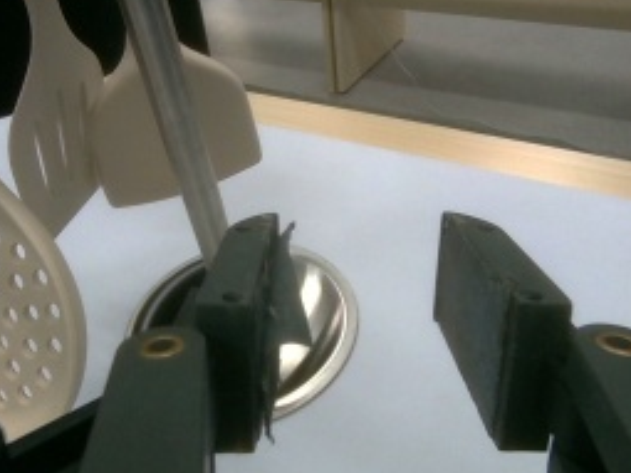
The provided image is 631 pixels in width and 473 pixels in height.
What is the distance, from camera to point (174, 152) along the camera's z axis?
251mm

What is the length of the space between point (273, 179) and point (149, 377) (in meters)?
0.403

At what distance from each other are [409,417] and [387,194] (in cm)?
19.3

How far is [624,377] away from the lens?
0.204 ft

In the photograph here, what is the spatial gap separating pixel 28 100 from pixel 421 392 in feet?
0.794

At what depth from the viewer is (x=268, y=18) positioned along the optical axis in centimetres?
250.0

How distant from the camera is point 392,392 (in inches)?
11.82

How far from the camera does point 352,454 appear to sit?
277 millimetres

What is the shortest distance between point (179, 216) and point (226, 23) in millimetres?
2316

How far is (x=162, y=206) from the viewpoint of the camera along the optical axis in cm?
44.8

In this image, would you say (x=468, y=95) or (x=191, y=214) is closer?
(x=191, y=214)

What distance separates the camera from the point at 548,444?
0.077 meters

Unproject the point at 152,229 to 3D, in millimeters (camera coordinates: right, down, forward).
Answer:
(-130, -6, 427)

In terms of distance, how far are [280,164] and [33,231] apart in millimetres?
296

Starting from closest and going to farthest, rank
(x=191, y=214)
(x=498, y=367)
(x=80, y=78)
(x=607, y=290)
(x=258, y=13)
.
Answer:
(x=498, y=367) < (x=80, y=78) < (x=191, y=214) < (x=607, y=290) < (x=258, y=13)

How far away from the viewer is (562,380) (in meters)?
0.071

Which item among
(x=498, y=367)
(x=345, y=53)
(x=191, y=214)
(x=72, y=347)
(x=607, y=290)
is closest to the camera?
(x=498, y=367)

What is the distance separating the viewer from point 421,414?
11.37 inches

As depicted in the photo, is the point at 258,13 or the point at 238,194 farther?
the point at 258,13

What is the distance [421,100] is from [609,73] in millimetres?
678

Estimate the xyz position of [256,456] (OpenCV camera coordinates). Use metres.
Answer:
(-0.031, 0.114, 0.281)

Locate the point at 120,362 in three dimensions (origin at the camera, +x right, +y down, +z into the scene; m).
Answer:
(-0.024, 0.016, 0.067)

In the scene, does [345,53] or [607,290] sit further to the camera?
[345,53]
